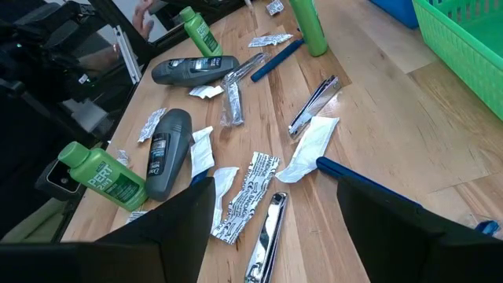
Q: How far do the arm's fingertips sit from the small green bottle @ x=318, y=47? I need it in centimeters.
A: 25
